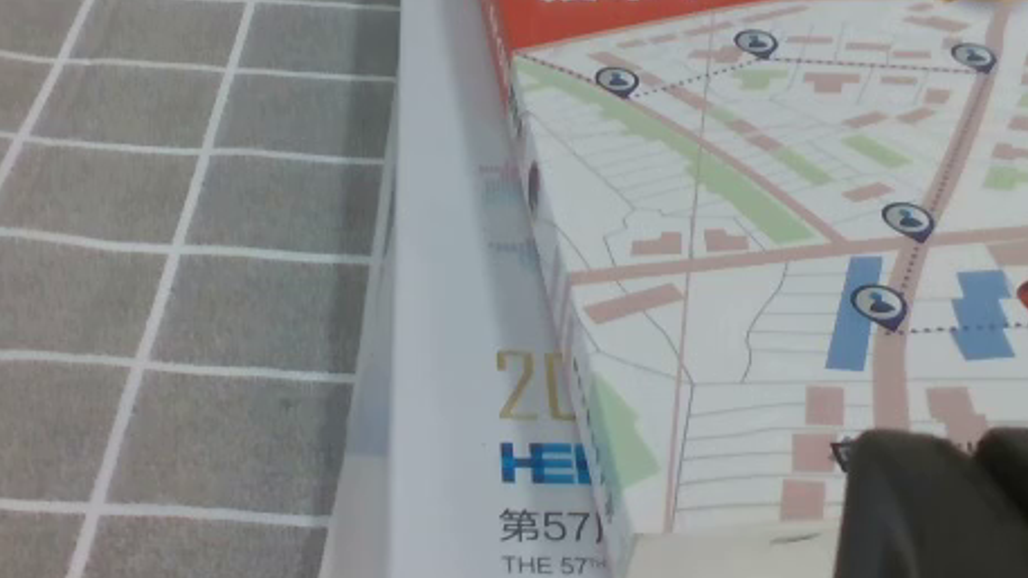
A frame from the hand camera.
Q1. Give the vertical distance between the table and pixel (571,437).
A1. 0.8 in.

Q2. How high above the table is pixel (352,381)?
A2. 0.0 in.

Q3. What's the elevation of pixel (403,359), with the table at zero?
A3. 0.7 in.

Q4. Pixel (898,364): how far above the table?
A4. 1.4 in.

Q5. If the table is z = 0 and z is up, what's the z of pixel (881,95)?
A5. 1.4 in.

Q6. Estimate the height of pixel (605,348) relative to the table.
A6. 1.4 in.

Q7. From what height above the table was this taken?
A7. 8.5 in.

